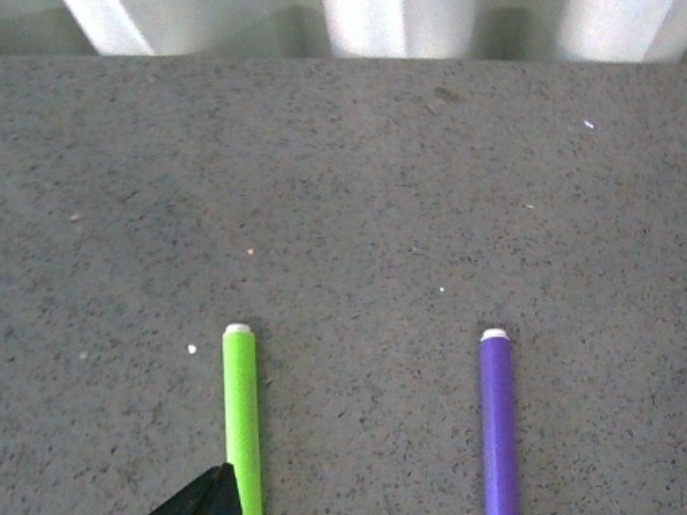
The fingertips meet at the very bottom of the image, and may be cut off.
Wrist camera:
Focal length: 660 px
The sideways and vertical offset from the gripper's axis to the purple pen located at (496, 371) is 2.1 cm to the right and 10.1 cm down.
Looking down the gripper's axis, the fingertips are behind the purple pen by 20.2 cm.
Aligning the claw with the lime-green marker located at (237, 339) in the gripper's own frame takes 10.8 cm to the left and 8.6 cm down.
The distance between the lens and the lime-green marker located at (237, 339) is 32.5 cm.
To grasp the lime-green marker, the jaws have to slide left.
